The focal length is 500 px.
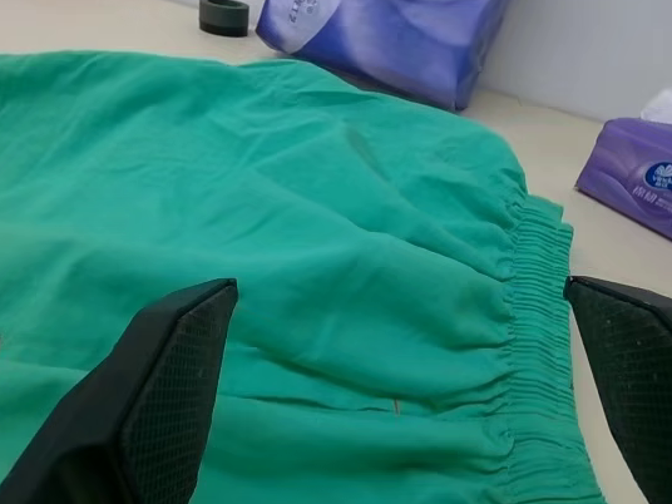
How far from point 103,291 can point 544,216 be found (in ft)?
0.696

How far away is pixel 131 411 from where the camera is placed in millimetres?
61

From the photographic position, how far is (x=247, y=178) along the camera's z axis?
23.4 centimetres

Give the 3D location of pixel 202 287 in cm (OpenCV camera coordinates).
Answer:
(-2.6, 0.7, 9.8)

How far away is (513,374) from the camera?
185 millimetres

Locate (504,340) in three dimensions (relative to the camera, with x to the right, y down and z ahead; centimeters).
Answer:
(6.7, 3.5, 19.4)

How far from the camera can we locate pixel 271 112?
0.289 m

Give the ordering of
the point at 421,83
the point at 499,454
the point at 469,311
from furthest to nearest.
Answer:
the point at 421,83
the point at 469,311
the point at 499,454

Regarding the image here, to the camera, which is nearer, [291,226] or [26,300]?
[26,300]

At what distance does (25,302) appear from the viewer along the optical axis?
6.64 inches

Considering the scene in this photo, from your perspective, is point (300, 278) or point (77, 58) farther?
point (77, 58)

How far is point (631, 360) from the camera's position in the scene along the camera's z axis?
0.080m

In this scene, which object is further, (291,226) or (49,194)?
(49,194)

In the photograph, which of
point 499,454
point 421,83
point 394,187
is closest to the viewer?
point 499,454

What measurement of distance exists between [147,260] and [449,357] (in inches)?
4.46

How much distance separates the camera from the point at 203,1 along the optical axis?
23.89 inches

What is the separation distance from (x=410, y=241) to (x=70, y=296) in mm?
128

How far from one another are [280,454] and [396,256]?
80 millimetres

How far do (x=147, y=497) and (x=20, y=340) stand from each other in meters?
0.127

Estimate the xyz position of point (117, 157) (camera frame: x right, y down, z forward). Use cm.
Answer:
(-11.8, -5.1, 26.8)

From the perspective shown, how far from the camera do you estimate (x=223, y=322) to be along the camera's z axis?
9.8cm

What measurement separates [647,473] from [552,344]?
13.2cm

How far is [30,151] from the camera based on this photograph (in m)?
0.273
